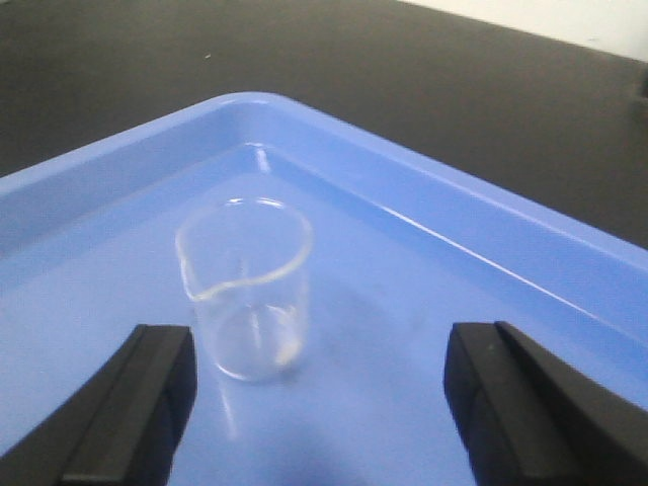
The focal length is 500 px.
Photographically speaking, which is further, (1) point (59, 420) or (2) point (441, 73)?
(2) point (441, 73)

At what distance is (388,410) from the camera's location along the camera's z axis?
0.19 metres

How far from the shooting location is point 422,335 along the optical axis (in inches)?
8.54

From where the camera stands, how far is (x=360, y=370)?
0.664 ft

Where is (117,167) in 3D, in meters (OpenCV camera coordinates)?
(-0.112, -0.032, 0.274)

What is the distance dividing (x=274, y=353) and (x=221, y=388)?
0.083ft

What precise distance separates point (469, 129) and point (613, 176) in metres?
0.10

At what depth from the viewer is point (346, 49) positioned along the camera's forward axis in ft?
1.60

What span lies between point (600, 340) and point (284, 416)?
138 millimetres

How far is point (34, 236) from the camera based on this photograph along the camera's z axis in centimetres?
25.0

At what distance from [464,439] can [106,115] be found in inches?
13.46

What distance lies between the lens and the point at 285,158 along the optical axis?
1.036 ft

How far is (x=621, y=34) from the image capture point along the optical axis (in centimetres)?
48.3

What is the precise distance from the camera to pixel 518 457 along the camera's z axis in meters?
0.07

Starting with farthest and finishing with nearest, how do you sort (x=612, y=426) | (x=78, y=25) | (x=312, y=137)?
(x=78, y=25) > (x=312, y=137) > (x=612, y=426)

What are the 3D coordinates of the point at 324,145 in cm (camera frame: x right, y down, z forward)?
(0.0, -4.8, 29.6)

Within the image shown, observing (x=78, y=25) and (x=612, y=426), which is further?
(x=78, y=25)
